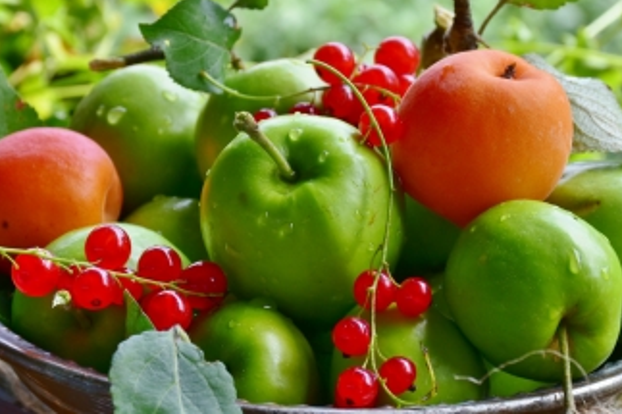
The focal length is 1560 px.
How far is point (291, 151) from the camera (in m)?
0.425
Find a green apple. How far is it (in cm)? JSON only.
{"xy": [301, 216], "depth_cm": 40.9}
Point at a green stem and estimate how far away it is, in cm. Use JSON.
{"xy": [590, 56], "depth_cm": 67.0}
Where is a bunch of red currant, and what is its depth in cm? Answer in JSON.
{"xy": [114, 278], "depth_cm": 40.6}
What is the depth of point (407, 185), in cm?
43.0
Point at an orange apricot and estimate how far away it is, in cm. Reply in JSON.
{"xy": [482, 133], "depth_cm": 41.6}
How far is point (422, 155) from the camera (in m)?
0.421
